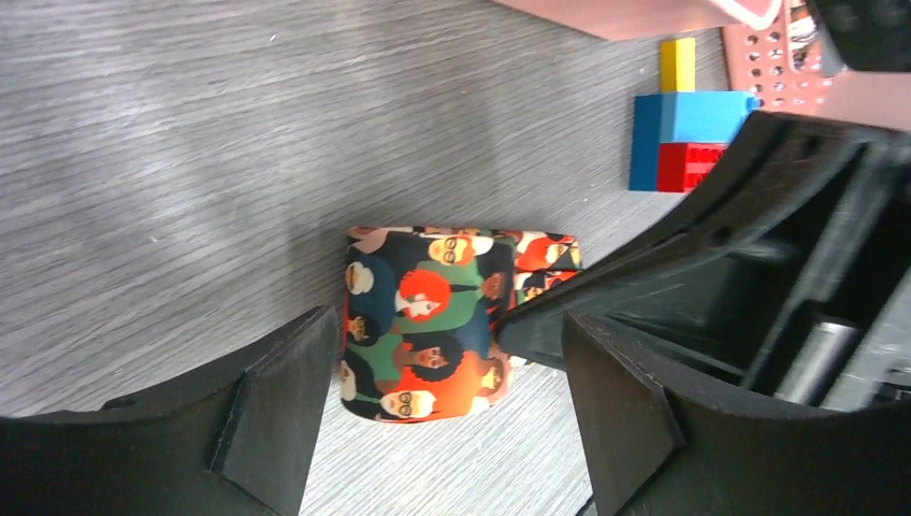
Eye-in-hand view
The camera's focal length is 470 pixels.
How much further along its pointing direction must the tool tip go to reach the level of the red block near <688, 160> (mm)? I'd say 154 mm.
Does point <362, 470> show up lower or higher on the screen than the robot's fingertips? In the frame, point <362, 470> appears lower than the robot's fingertips.
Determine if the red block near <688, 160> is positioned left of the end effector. no
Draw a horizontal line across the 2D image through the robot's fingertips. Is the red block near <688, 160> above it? Yes.
